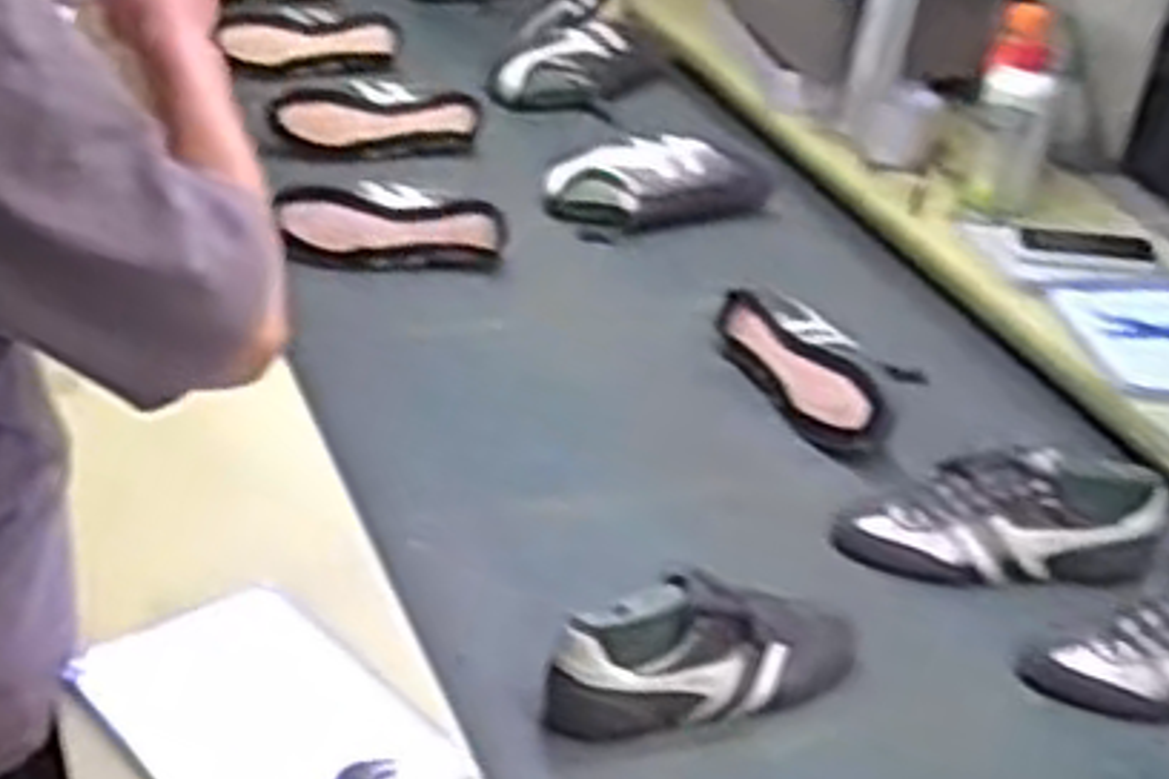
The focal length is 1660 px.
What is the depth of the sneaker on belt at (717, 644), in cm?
128.4
